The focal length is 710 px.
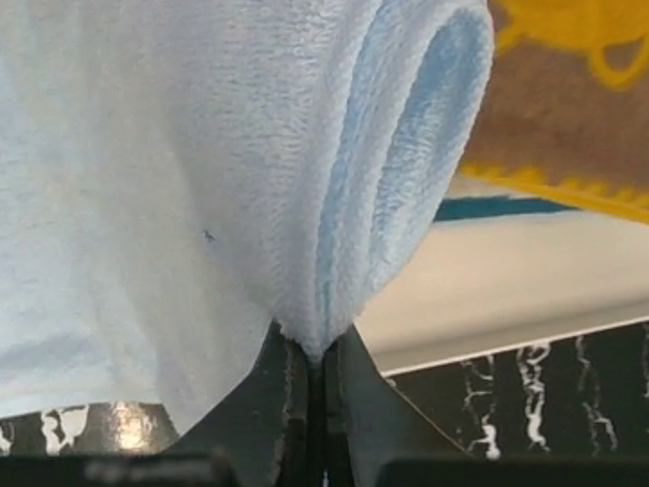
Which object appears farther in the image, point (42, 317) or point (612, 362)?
point (612, 362)

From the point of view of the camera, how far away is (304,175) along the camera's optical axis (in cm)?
11.9

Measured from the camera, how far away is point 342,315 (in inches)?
4.90

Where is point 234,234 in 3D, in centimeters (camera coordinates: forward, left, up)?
(13.8, 1.8, 0.2)

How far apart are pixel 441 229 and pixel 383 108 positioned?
279 millimetres

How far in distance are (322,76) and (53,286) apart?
194 millimetres

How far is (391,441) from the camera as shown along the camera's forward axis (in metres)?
0.083

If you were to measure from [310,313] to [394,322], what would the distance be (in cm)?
26.7

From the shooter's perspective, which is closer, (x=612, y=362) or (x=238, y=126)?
(x=238, y=126)

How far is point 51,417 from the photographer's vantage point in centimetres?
35.2

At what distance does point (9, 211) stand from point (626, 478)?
0.891 feet

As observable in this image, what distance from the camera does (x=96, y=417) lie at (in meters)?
0.360

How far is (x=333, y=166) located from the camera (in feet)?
0.387

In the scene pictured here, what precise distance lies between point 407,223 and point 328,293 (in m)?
0.027

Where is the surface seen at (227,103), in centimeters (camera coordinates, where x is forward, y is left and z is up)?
(13.0, 1.8, 2.6)

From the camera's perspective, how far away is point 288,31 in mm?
119

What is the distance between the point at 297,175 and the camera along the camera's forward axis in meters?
0.120

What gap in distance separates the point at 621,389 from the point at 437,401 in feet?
0.457

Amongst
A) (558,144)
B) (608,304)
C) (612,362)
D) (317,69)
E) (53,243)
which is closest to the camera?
(317,69)

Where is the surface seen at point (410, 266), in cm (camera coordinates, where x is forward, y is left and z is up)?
(38.9, -4.7, -1.3)

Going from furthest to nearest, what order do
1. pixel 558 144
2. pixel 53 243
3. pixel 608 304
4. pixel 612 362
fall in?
pixel 612 362
pixel 608 304
pixel 558 144
pixel 53 243

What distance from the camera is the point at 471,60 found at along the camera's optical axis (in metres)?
0.136
